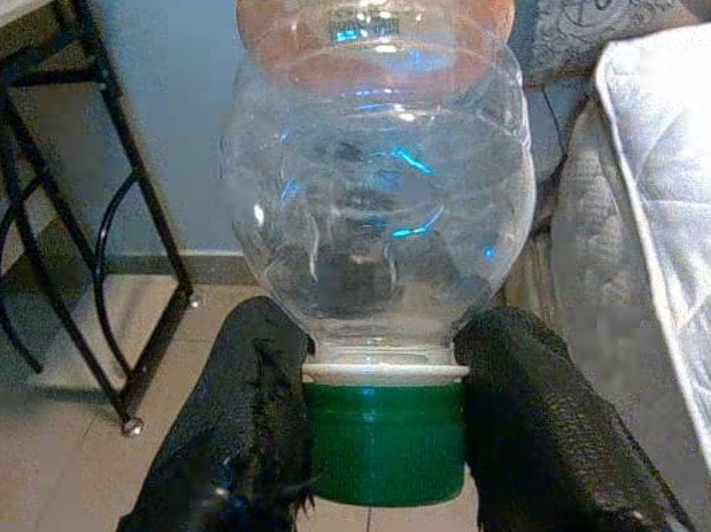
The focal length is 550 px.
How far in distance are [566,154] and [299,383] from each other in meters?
0.707

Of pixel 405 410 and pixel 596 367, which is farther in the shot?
pixel 596 367

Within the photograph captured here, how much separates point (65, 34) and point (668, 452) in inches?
35.25

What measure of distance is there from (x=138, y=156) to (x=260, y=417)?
102.6 centimetres

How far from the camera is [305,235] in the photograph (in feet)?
0.268

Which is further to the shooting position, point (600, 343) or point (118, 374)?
point (118, 374)

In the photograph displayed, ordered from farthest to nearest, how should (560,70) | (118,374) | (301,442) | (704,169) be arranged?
1. (118,374)
2. (560,70)
3. (704,169)
4. (301,442)

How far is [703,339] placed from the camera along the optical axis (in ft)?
1.172

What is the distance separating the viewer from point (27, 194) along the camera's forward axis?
100.5 centimetres

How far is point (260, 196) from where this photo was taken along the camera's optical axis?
8.5 cm

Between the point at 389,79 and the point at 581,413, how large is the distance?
0.054 m

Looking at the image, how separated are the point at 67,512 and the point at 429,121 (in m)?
1.024

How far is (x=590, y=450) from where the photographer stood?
60 millimetres

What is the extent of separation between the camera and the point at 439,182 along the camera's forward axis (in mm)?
83

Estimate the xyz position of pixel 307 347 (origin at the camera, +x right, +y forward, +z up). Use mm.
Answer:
(-8, 86, -13)

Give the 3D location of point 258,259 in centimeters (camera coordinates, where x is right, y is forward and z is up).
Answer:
(-1.5, 8.6, 0.1)

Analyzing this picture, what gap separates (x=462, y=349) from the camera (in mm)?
87

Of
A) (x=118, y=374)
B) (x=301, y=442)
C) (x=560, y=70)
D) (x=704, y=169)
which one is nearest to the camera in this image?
(x=301, y=442)

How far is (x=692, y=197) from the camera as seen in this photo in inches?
17.14

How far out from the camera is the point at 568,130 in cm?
69.9

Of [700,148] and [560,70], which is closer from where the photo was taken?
[700,148]

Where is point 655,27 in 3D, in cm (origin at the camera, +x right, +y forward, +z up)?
(34.4, 64.0, 27.4)

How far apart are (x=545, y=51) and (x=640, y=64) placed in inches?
4.37
